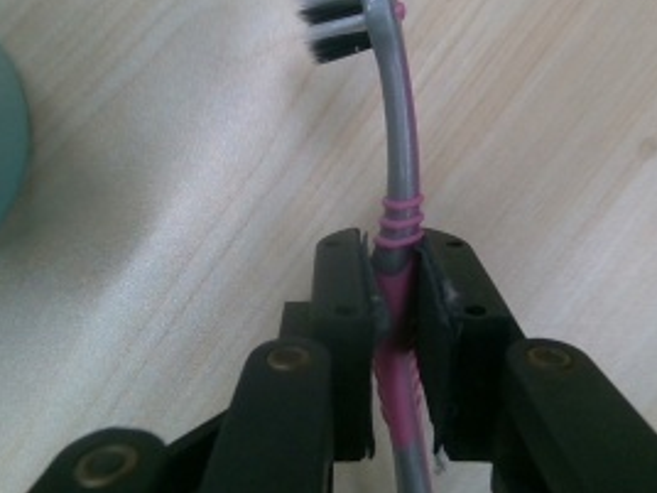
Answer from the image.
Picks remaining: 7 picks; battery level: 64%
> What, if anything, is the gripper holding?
The gripper is holding a toothbrush by its handle.
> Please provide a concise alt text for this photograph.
A black gripper grasps a pink and grey toothbrush above a light wood-grain surface.
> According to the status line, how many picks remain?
7 picks
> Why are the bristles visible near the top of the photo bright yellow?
The bristles are not bright yellow; they appear dark, nearly black.
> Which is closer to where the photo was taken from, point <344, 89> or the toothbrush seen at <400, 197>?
The toothbrush seen at <400, 197>, it seems.
